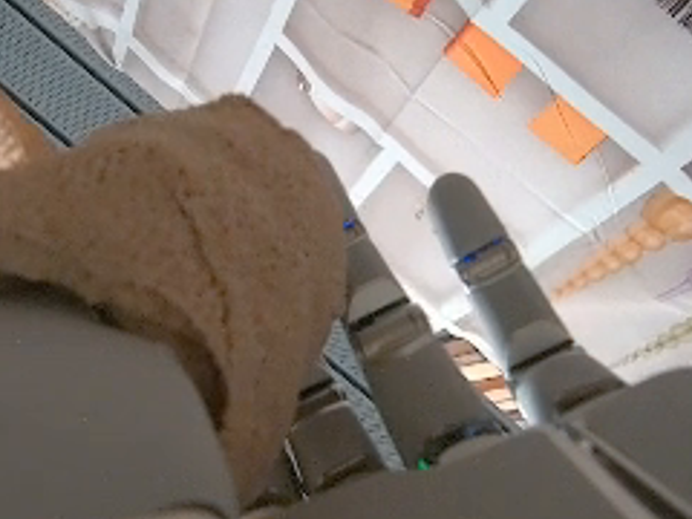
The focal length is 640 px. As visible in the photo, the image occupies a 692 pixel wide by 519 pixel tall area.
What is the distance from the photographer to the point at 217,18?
0.685 m

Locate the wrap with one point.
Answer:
(131,252)

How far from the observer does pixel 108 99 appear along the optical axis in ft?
5.074

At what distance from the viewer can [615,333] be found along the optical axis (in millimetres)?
722

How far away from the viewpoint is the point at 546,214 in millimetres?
669

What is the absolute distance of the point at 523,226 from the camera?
688 millimetres

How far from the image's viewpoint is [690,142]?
570 mm

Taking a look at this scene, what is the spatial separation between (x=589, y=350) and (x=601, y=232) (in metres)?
0.151

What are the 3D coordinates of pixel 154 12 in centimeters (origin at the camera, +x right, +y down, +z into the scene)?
(-22.0, -25.3, 72.0)

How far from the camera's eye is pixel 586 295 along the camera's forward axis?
706 millimetres

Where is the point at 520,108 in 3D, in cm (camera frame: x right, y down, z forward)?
(14.9, -12.1, 60.9)

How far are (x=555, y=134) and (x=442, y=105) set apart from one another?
0.337ft

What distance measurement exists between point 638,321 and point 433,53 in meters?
0.329

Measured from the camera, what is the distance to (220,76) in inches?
28.84
